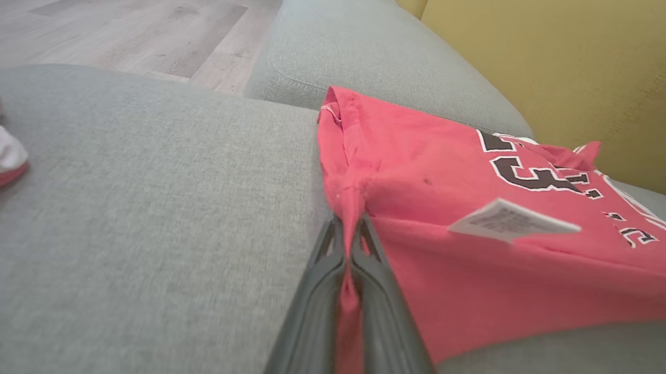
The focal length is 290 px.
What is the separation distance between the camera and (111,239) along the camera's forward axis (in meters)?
0.14

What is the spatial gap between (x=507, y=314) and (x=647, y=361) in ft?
0.35

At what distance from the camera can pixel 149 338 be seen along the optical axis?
11.1cm

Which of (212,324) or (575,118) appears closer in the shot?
(212,324)

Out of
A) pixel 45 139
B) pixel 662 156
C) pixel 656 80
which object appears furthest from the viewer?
pixel 662 156

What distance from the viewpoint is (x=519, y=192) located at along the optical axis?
21.8 cm

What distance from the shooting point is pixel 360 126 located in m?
0.24

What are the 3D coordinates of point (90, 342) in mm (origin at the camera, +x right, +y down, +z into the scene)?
(-90, 58, 106)

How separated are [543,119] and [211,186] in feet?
2.26

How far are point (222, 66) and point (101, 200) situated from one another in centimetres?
118.9

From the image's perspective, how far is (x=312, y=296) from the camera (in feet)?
0.23

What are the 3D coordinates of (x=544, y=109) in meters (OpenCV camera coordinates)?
(0.454, -0.168, 0.600)

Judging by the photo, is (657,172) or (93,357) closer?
(93,357)

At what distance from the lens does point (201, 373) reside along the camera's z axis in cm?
10.6

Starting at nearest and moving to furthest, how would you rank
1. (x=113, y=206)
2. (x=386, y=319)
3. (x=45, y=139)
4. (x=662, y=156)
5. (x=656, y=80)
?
(x=386, y=319)
(x=113, y=206)
(x=45, y=139)
(x=656, y=80)
(x=662, y=156)

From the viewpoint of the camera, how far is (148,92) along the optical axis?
0.26m

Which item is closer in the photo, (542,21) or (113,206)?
(113,206)

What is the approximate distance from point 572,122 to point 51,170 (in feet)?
2.41

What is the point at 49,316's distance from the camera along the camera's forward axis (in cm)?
10.9

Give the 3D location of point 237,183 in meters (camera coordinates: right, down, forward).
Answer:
(-0.059, -0.002, 0.184)

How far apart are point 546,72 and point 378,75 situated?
1.343 ft

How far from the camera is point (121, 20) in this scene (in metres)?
1.28

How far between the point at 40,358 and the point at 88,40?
1.39 metres
